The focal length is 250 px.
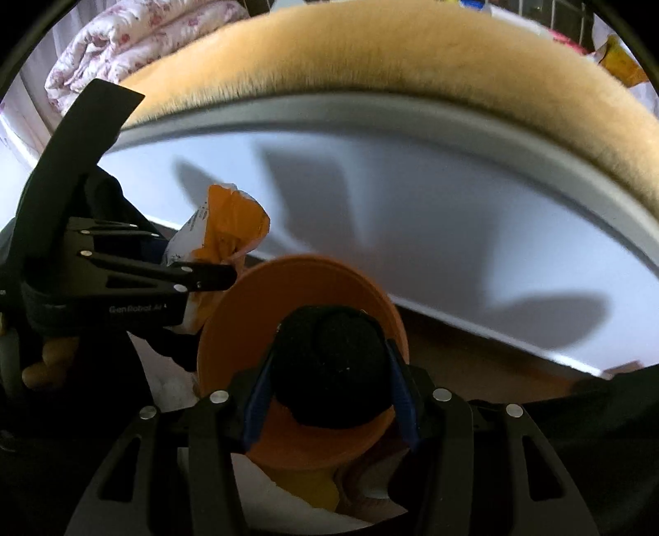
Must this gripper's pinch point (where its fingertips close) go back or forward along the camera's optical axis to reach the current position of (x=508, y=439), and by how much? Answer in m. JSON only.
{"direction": "back", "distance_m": 0.078}

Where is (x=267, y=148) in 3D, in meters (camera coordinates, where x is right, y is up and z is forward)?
(-0.064, 0.137, 0.220)

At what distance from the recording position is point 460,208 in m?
0.191

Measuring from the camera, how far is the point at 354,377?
0.100 meters

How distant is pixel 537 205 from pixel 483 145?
76mm

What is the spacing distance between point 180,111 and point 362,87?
6.67 inches

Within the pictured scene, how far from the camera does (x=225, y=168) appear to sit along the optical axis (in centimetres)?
27.7

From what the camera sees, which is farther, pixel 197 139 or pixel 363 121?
pixel 197 139

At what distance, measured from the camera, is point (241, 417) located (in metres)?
0.070

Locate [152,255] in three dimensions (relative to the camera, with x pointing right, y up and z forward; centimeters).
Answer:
(-13.2, 2.3, 15.1)

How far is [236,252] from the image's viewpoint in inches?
6.58

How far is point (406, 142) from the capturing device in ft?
0.516

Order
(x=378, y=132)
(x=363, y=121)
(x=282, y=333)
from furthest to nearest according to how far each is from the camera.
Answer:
(x=378, y=132), (x=363, y=121), (x=282, y=333)

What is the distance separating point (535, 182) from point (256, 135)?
241 mm

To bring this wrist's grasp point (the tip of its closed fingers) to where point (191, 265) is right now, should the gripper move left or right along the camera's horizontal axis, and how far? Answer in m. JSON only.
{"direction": "left", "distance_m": 0.085}

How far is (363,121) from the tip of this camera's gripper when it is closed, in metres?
0.144

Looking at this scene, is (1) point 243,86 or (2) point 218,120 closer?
(1) point 243,86

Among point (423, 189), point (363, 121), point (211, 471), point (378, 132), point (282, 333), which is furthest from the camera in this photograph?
point (423, 189)

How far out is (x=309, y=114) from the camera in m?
0.146

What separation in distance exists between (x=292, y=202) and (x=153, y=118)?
0.200m

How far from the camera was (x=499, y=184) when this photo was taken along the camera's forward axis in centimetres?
14.6

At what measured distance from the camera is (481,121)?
98mm

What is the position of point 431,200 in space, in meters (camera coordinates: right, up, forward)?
(0.087, 0.075, 0.201)

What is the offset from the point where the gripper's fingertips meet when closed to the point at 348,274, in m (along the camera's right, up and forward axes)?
(0.017, 0.049, 0.154)

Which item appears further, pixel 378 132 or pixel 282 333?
pixel 378 132

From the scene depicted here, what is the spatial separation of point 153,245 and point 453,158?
225 millimetres

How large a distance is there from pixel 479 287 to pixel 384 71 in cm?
27.7
